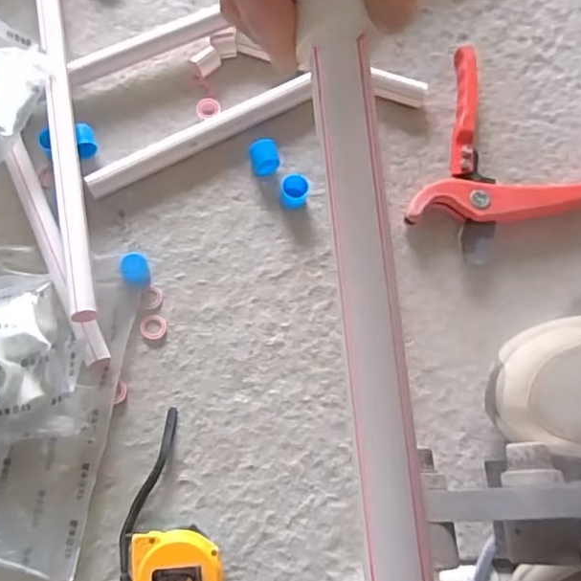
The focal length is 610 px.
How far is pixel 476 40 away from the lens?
2.025 ft

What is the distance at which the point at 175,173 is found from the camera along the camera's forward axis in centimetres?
52.3

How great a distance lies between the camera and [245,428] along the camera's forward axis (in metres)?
0.468

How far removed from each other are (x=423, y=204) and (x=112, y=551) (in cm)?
36.9

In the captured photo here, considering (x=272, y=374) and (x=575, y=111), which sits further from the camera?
(x=575, y=111)

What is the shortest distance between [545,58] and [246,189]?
1.026ft

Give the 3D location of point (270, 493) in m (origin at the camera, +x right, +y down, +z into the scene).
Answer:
(-0.016, 0.155, 0.455)

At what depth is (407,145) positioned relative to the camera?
56.7 centimetres

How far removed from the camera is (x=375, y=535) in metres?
0.175

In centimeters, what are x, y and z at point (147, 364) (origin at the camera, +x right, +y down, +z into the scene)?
(-11.5, 5.9, 47.2)

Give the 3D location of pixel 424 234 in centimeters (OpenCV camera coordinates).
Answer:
(11.1, -4.6, 53.9)

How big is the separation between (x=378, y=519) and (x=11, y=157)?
1.418 feet

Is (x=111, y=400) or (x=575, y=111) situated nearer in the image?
(x=111, y=400)

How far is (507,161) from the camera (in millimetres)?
576

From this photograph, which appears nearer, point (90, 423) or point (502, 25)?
point (90, 423)

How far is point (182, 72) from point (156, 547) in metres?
0.407

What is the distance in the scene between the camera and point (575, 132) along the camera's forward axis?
596 mm

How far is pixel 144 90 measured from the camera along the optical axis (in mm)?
552

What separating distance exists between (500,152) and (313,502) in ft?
1.142

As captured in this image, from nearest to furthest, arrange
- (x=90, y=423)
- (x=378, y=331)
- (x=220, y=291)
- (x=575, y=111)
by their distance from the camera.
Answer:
(x=378, y=331) → (x=90, y=423) → (x=220, y=291) → (x=575, y=111)

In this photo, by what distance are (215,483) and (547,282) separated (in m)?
0.324

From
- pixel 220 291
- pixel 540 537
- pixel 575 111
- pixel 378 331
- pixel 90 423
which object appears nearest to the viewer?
pixel 378 331

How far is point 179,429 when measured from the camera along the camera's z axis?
0.460 metres
